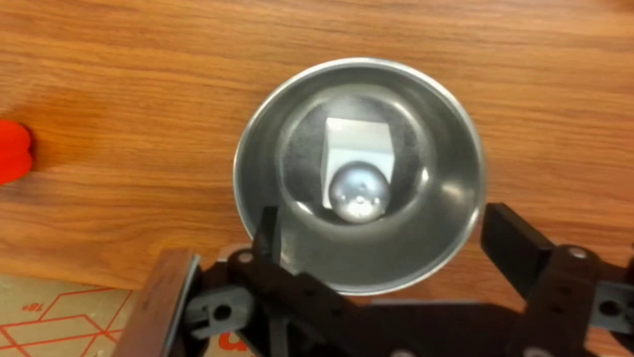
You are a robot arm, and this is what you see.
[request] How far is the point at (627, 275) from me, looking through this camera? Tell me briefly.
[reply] Maybe 11.1 cm.
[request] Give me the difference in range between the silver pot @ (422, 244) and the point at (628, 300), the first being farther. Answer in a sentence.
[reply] The silver pot @ (422, 244) sits 9.1 cm further back.
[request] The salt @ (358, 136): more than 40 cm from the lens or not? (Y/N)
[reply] N
